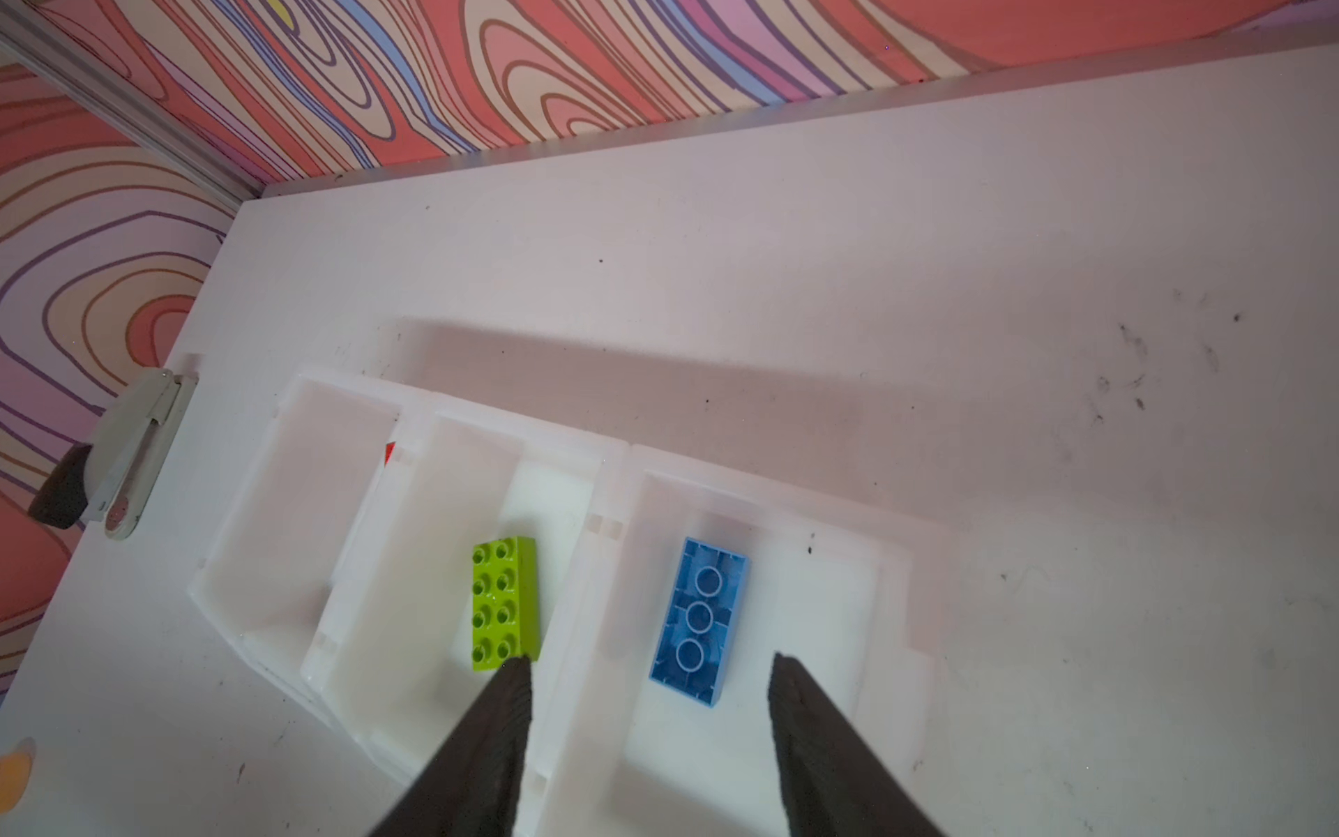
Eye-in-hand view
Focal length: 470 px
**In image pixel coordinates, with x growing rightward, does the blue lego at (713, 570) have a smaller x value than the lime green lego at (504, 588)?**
no

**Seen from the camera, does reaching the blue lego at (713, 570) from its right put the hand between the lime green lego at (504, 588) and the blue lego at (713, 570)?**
no

